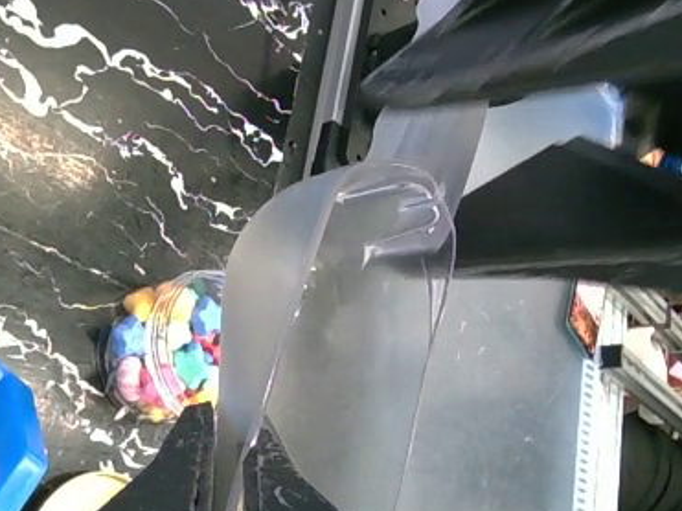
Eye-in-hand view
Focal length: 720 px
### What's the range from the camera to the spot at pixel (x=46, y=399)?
The distance from the camera to the spot at pixel (x=46, y=399) is 35.2 cm.

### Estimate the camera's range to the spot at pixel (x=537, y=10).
The camera is separated from the spot at pixel (x=537, y=10) by 17.6 cm.

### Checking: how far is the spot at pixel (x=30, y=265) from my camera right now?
Relative to the camera, the spot at pixel (x=30, y=265) sits at a depth of 35.9 cm.

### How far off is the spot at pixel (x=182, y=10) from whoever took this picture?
The distance from the camera to the spot at pixel (x=182, y=10) comes out to 47.1 cm.

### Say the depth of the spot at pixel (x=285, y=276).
Looking through the camera, the spot at pixel (x=285, y=276) is about 14.4 cm away.

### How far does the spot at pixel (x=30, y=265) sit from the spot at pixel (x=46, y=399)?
distance from the spot at pixel (x=46, y=399) to the spot at pixel (x=30, y=265) is roughly 7.1 cm

